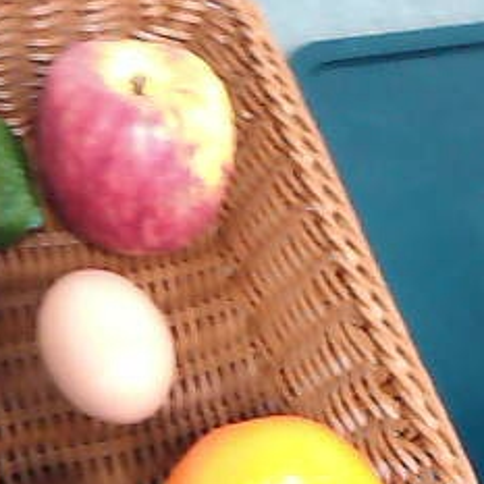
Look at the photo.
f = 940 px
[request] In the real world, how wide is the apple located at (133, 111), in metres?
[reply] 0.068
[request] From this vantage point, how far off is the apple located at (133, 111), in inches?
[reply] 12.5
